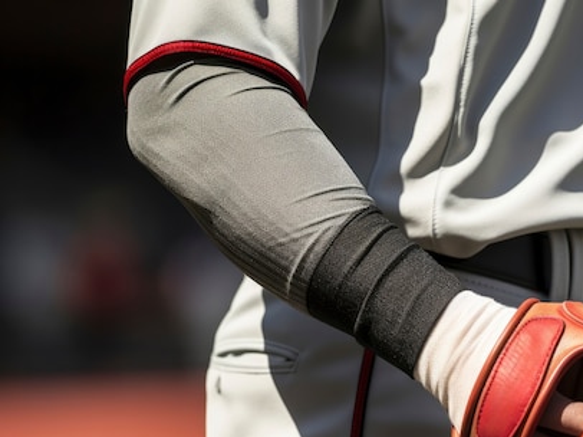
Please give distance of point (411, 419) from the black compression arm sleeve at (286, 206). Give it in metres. roughly 0.22 m
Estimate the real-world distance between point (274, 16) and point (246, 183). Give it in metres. roughly 0.13 m
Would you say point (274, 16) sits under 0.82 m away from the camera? no
